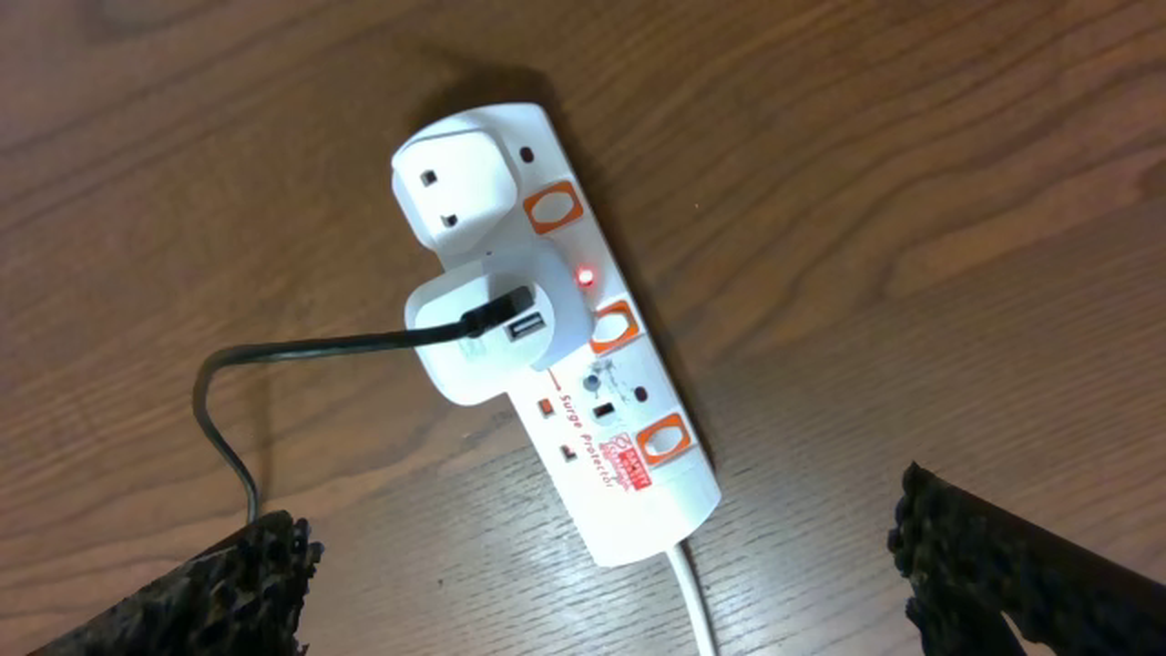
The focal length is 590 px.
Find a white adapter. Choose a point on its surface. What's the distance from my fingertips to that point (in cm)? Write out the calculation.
Where the fingertips would meet: at (576, 542), depth ≈ 9.5 cm
White adapter: at (487, 192), depth ≈ 23.9 cm
Ahead = object depth - fingertip depth = 23.9 - 9.5 = 14.4 cm
Right of the fingertips ≈ -3.6 cm
Down from the fingertips ≈ -8.9 cm
Straight-line distance = sqrt(ahead^2 + right^2 + down^2) = sqrt(14.4^2 + (-3.6)^2 + (-8.9)^2) = 17.3 cm
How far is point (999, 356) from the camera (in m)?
0.257
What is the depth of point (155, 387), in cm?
30.7
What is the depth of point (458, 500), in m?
0.300
